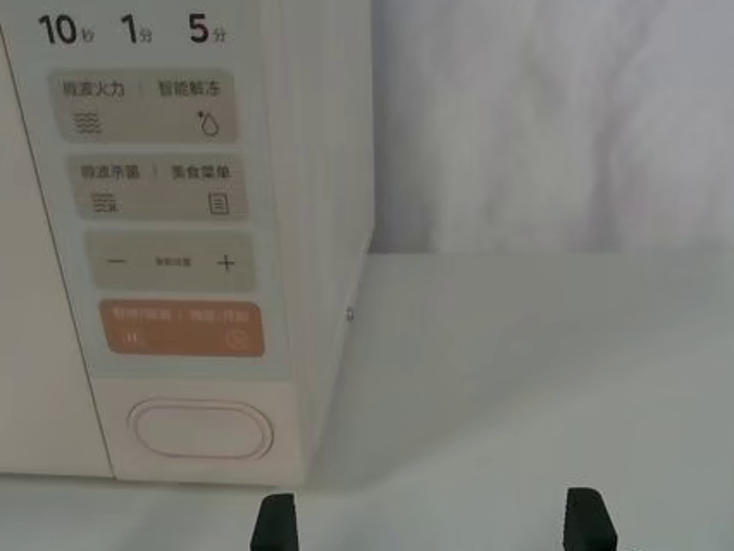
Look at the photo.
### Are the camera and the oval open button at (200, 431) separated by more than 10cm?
yes

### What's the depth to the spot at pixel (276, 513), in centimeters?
The depth is 16.4cm.

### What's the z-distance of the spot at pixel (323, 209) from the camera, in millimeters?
Maybe 283mm.

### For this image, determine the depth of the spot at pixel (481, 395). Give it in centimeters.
I'd say 35.2cm.

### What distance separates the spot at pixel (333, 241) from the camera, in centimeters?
About 31.3cm.

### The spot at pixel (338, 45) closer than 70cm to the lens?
yes

